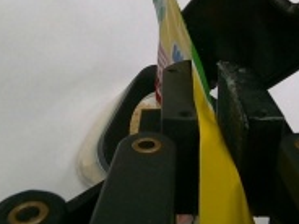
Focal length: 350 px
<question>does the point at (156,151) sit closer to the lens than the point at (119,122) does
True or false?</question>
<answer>true</answer>
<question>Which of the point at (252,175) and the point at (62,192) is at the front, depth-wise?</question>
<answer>the point at (252,175)</answer>
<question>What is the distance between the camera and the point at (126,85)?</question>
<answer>30 centimeters</answer>
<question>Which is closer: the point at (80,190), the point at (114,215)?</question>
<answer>the point at (114,215)</answer>
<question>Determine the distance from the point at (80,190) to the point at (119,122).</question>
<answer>9 centimeters</answer>
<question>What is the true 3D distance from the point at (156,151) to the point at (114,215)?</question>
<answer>2 centimeters</answer>
